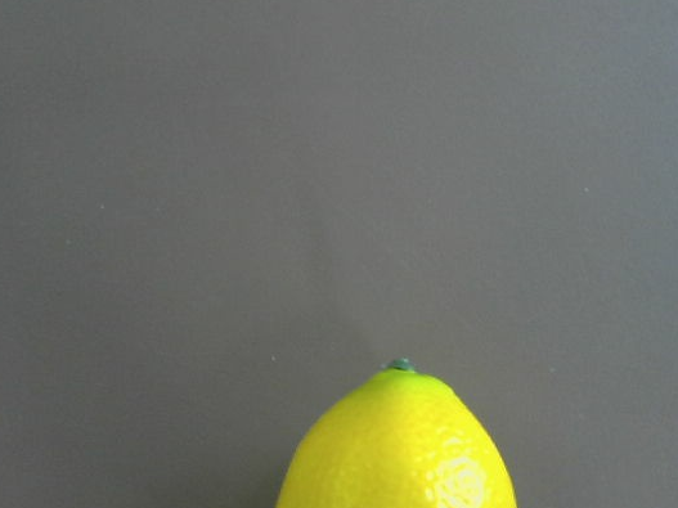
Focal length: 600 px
[INFO] pixel (x=308, y=17) depth from viewpoint (metres): 0.216
[INFO] camera depth of pixel (x=483, y=351) (metres): 0.200
[INFO] measured distance pixel (x=120, y=365) to pixel (x=551, y=54) (metres): 0.185
